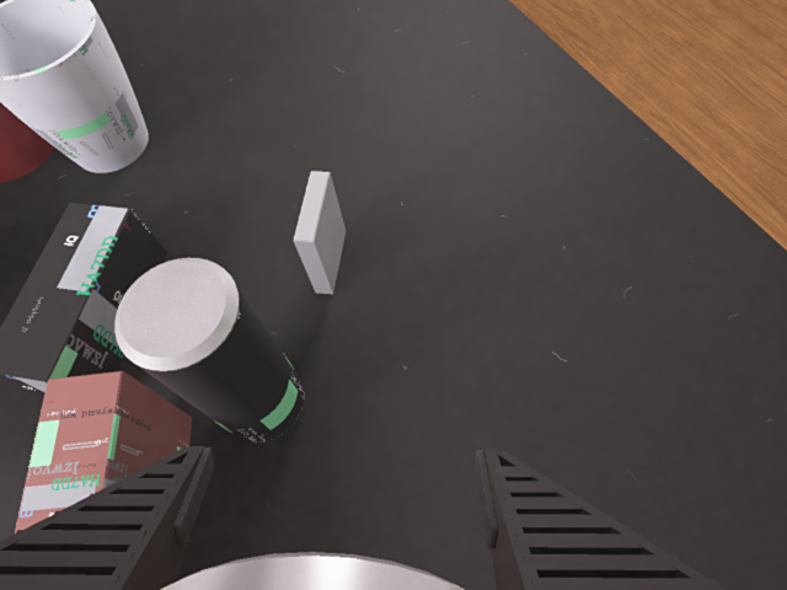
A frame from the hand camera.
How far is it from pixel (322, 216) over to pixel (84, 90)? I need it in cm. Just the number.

19.5

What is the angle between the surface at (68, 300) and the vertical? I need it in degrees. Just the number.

90

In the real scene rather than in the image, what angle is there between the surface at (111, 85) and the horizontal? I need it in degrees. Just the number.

83

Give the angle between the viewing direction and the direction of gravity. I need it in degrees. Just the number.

28

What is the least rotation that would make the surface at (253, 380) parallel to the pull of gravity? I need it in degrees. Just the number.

0

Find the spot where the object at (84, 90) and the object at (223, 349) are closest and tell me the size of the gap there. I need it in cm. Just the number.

20.2

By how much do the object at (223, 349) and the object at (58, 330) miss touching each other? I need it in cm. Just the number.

7.8

